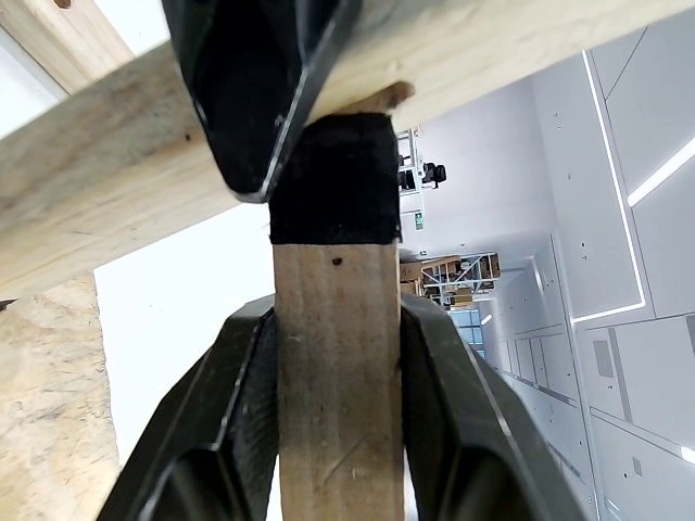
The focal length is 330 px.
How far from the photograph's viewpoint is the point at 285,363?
77 millimetres

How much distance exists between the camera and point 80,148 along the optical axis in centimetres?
6.9

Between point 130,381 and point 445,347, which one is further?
point 130,381

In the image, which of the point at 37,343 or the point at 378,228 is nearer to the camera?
the point at 378,228

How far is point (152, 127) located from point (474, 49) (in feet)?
0.211

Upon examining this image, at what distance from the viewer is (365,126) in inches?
2.79

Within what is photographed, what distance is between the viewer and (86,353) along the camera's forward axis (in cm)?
15.3

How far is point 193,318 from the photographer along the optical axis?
0.731 ft

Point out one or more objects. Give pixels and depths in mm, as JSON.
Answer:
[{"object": "short crossbar", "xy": [331, 359], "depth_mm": 76}]

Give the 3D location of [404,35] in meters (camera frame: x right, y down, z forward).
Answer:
(0.010, -0.042, 0.056)

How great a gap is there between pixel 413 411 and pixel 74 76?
19.8 centimetres

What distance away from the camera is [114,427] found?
0.527 feet

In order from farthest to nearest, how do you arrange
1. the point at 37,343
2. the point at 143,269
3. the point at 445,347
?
the point at 143,269 → the point at 37,343 → the point at 445,347

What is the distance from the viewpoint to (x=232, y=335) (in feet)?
0.228

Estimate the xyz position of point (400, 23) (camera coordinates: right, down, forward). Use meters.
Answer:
(0.009, -0.043, 0.054)

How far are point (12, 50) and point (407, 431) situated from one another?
212mm

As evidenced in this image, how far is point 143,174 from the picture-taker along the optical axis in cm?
7.3

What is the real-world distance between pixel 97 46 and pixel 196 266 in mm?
127
